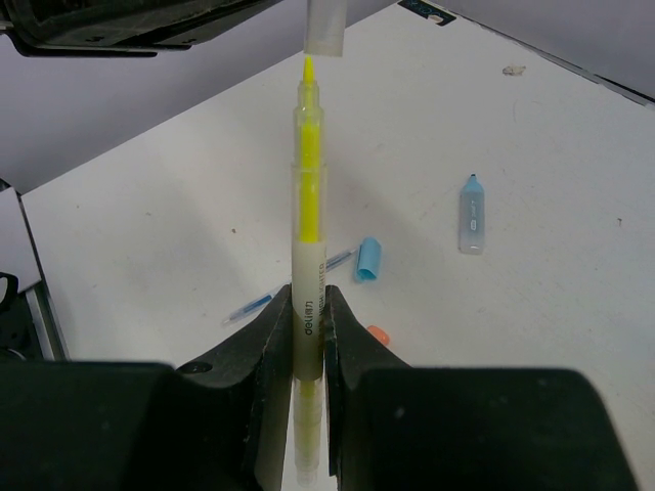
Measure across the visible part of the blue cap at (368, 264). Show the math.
Actual span ≈ 4.4 cm
Edges: (365, 280), (373, 238)
Apparent span = √((373 - 365)² + (280 - 238)²) = 43 px
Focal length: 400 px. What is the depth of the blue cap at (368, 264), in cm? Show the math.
Depth = focal length × actual span / apparent span = 400 × 4.4 / 43 = 40.9 cm
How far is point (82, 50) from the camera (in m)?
0.122
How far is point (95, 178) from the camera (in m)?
0.542
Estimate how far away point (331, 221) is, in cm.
45.0
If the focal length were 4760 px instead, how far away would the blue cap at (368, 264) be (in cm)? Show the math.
Depth = focal length × actual span / apparent span = 4760 × 4.4 / 43 = 487.1 cm
